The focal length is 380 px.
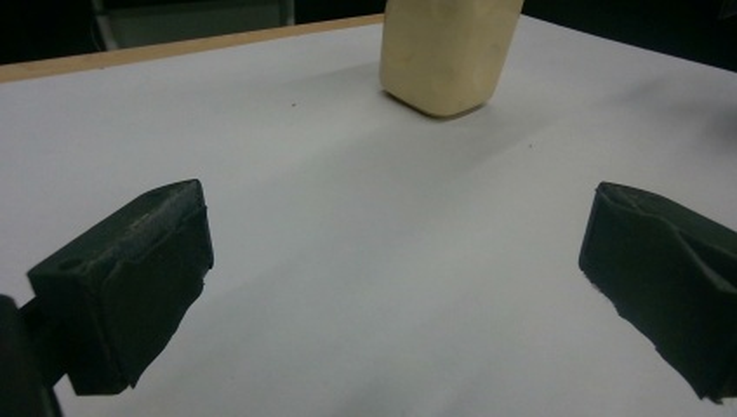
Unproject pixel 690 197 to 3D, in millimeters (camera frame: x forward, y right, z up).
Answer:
(254, 219, 8)

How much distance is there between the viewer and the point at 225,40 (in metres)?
0.411

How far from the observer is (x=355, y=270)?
17.7 cm

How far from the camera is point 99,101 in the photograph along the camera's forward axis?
27.6 centimetres

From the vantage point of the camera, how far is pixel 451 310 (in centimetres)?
16.6

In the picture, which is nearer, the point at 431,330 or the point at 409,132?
the point at 431,330

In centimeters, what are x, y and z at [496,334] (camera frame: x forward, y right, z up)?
(15.8, 5.4, -5.3)

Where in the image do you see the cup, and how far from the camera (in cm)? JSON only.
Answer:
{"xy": [447, 52], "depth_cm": 26.6}

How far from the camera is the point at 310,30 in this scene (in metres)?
0.509

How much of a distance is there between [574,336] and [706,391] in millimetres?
110

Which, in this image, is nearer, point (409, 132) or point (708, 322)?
point (708, 322)

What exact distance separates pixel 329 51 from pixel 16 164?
0.291m

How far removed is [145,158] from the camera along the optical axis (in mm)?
227

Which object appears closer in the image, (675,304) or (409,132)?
(675,304)

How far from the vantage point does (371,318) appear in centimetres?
15.8

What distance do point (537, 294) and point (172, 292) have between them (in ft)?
0.522

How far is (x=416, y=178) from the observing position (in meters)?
0.241

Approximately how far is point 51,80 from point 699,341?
0.403 m
